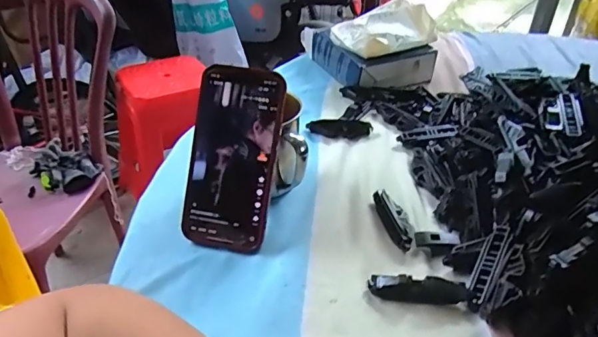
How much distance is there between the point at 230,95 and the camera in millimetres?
424

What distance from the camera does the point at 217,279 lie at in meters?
0.399

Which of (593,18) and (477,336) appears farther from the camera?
(593,18)

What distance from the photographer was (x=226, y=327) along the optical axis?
356 mm

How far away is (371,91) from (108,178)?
878 mm

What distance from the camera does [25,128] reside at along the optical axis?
6.678 ft

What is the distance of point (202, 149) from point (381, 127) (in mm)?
264

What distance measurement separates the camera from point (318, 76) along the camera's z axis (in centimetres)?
74.7

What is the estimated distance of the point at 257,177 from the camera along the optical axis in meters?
0.418

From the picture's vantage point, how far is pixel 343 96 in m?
0.680

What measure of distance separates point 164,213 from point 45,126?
1.879 metres

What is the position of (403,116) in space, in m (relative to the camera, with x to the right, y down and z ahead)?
(0.137, -0.068, 0.613)

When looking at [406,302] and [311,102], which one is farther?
[311,102]

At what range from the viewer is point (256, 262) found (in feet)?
1.350

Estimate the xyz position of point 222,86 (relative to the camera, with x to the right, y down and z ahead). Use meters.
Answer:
(-0.069, -0.074, 0.424)

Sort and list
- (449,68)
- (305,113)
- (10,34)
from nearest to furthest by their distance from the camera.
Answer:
(305,113)
(449,68)
(10,34)

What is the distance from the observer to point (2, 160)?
1291mm

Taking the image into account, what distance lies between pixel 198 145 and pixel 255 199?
7.3 centimetres

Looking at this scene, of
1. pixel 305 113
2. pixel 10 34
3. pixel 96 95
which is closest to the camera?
pixel 305 113

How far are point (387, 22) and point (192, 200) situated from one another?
442 millimetres

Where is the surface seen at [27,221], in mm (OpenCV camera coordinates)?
(-641, 125, 1110)

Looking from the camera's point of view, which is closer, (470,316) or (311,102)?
(470,316)

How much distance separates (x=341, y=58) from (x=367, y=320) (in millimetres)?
440
